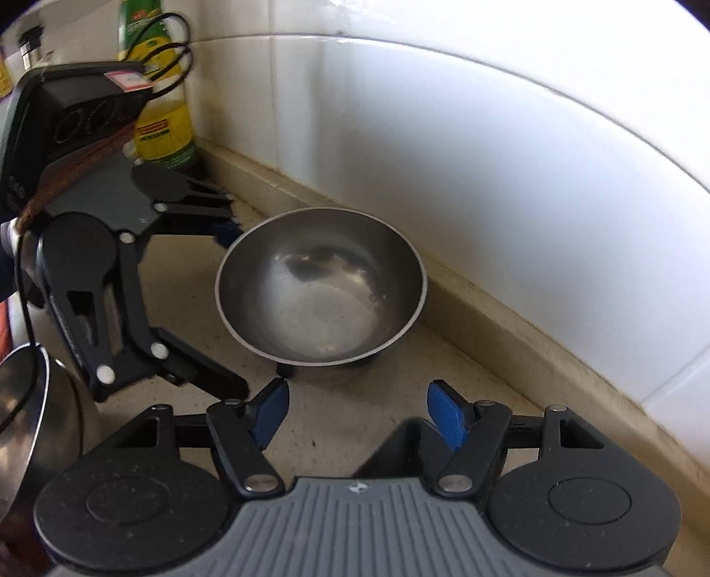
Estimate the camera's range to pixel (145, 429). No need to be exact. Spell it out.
seven centimetres
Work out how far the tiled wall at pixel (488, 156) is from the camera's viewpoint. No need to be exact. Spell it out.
fifteen centimetres
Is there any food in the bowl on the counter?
No, it's empty.
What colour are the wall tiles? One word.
White
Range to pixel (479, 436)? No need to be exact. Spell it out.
eight centimetres
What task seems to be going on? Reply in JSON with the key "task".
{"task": "handling a metal bowl on a counter"}
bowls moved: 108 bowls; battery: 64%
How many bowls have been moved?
108 bowls
